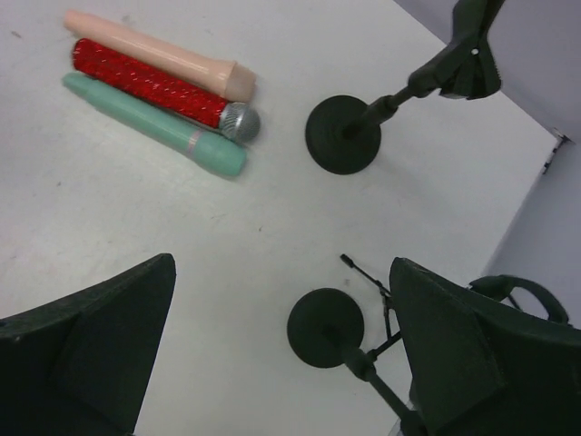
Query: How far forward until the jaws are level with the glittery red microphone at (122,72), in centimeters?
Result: About 32.0 cm.
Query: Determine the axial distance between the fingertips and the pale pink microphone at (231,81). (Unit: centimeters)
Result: Still 32.3 cm.
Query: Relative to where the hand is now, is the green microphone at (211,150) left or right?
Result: Left, that's it.
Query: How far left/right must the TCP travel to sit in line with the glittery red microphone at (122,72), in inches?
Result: 7.7 in left, more or less.
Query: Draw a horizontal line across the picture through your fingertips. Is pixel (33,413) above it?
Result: No.
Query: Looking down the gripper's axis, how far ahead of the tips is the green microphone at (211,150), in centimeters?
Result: About 25.9 cm.
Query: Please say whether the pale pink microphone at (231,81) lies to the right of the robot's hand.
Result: no
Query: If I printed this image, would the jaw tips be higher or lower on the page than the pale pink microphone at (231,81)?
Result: The jaw tips are lower in the image.
